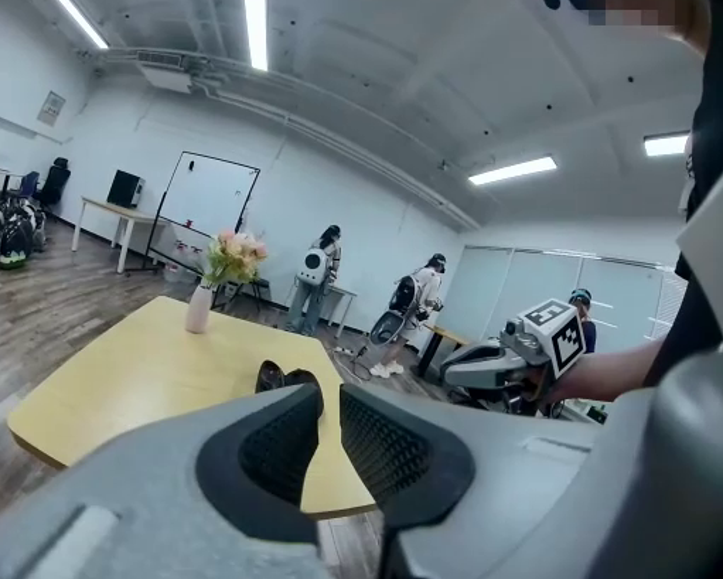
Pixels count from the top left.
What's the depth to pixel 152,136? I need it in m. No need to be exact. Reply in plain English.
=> Along the camera's viewing axis, pixel 152,136 is 2.23 meters out.
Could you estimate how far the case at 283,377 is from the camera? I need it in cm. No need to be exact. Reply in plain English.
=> In camera coordinates, the case at 283,377 has a depth of 48 centimeters.
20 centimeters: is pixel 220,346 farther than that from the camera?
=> yes
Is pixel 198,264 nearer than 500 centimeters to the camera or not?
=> yes
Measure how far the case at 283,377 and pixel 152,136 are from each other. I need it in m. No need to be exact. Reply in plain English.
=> The case at 283,377 and pixel 152,136 are 5.01 meters apart.
